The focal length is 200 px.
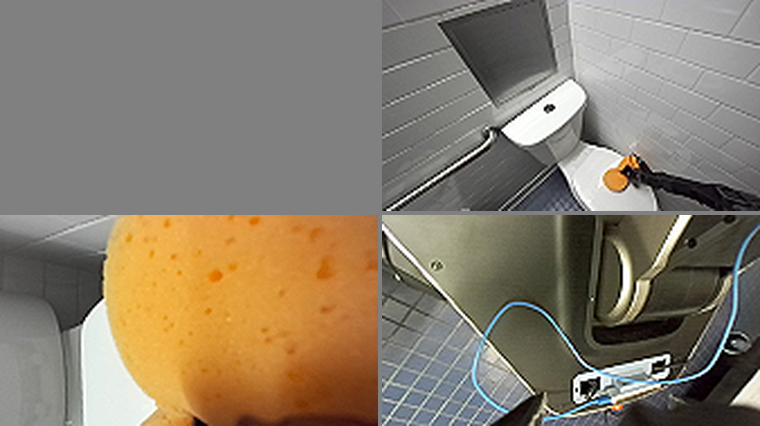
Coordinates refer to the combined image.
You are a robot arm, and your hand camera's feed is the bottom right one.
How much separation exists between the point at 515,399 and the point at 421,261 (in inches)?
23.28

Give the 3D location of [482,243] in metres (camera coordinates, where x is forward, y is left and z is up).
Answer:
(0.225, 0.097, 0.093)

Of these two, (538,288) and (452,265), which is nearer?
(452,265)

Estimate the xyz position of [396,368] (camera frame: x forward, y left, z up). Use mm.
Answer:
(513, 440, -110)

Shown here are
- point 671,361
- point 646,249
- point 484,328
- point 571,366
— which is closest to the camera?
point 646,249

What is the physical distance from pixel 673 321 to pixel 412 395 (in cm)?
68.2

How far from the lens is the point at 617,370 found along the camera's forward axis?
358 mm

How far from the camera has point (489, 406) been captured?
662 millimetres

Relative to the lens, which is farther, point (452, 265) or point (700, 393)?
point (700, 393)

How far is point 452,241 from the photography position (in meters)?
0.214

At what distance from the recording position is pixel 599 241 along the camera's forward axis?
9.41 inches

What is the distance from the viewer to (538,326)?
10.93 inches

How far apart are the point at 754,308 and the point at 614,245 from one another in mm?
1438

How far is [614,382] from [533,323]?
18.2 cm

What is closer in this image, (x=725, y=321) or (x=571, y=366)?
(x=571, y=366)

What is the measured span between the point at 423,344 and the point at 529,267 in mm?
436

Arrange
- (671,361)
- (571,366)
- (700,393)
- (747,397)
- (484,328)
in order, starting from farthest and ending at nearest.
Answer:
1. (700,393)
2. (747,397)
3. (671,361)
4. (571,366)
5. (484,328)

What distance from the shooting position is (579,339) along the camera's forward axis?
0.302 meters

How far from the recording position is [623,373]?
0.366 meters

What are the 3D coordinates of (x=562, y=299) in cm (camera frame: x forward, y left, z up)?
(27.8, 0.7, 3.7)

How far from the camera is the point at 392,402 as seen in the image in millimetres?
535

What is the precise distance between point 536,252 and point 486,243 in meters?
0.057

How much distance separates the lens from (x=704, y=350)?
1.141 m
